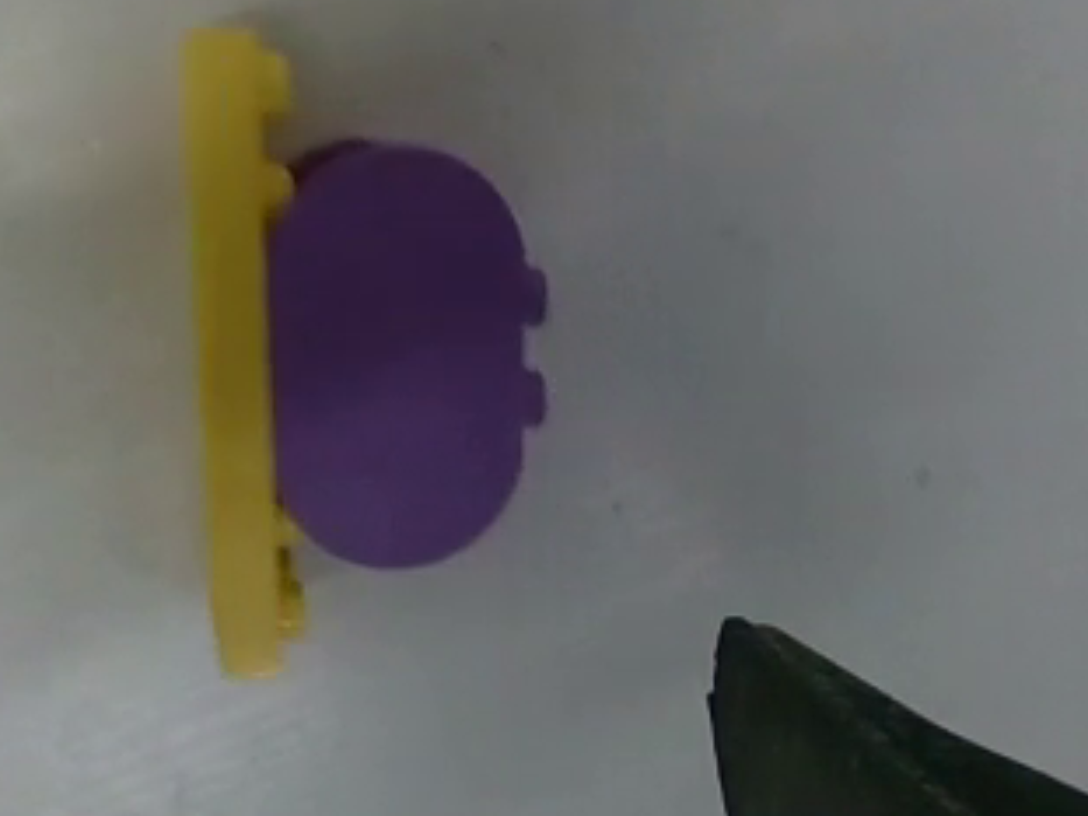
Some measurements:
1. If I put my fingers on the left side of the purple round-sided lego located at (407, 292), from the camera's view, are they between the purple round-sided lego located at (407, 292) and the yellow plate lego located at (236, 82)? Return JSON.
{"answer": "yes"}
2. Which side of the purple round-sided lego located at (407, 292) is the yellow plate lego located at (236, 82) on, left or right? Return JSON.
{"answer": "left"}
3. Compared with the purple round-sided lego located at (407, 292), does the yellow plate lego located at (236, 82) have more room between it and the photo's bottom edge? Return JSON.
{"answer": "yes"}
